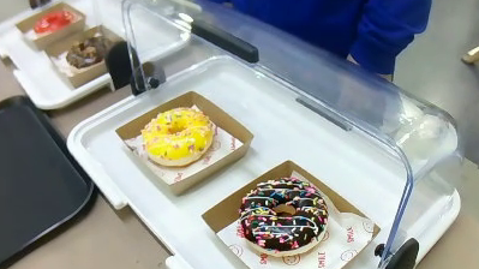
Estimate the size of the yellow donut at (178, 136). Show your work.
True span: about 9.0 cm
Edge pixels: (144, 146), (213, 128)
Span in pixels = sqrt((213 - 144)^2 + (146 - 128)^2) = 71 px
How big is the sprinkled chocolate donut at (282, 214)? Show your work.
True span: about 9.0 cm
Edge pixels: (239, 217), (327, 217)
Span in pixels = 327 - 239 = 88 px
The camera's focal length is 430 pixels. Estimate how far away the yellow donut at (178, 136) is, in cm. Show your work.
Distance from the camera = focal length * true span / span in pixels = 430 * 9.0 / 71 = 54.5 cm
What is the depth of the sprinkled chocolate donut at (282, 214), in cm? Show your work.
Distance from the camera = focal length * true span / span in pixels = 430 * 9.0 / 88 = 44.0 cm
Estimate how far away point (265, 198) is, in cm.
45.6
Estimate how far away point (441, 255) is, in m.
0.438
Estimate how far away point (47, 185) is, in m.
0.544
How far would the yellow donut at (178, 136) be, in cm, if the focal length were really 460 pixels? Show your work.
Distance from the camera = focal length * true span / span in pixels = 460 * 9.0 / 71 = 58.3 cm
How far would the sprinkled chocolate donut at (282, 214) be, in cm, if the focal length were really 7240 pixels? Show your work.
Distance from the camera = focal length * true span / span in pixels = 7240 * 9.0 / 88 = 740.5 cm
